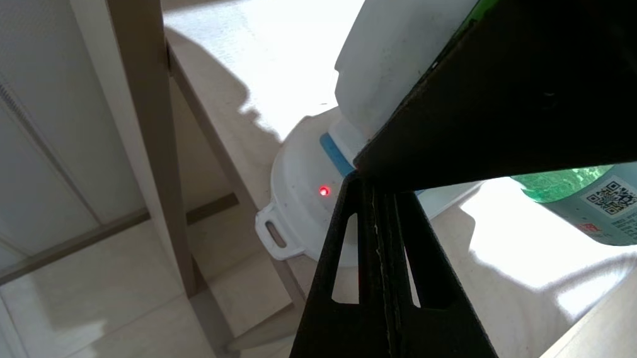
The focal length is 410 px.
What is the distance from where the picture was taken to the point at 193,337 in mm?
827

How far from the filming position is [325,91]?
21.7 cm

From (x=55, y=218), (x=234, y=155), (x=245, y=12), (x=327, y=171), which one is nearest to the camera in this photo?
(x=327, y=171)

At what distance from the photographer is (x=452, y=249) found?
20.5 cm

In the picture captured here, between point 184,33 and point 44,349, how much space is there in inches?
31.06

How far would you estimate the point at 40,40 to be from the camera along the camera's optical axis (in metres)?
0.41

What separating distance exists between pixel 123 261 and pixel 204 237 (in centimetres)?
16.4

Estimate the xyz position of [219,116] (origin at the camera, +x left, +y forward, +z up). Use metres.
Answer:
(0.046, 0.196, 0.029)

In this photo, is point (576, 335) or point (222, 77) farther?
point (576, 335)

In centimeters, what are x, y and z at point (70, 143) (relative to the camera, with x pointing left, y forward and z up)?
(32.6, 55.6, 4.6)

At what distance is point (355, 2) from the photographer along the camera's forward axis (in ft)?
0.80

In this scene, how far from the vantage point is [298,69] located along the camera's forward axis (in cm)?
21.8

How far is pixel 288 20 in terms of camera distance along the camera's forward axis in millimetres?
228

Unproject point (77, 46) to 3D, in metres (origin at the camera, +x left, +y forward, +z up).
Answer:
(0.247, 0.437, 0.136)

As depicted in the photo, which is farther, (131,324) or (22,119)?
(131,324)

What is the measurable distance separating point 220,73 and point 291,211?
0.335ft

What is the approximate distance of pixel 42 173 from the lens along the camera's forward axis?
0.57 meters

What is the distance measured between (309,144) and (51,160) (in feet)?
1.82

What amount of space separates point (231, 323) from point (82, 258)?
12.73 inches

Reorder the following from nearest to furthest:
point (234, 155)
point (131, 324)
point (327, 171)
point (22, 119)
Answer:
point (327, 171) → point (234, 155) → point (22, 119) → point (131, 324)

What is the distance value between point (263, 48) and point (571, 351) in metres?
1.23

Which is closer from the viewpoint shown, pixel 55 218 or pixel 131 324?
pixel 55 218

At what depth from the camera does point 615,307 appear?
1148 millimetres
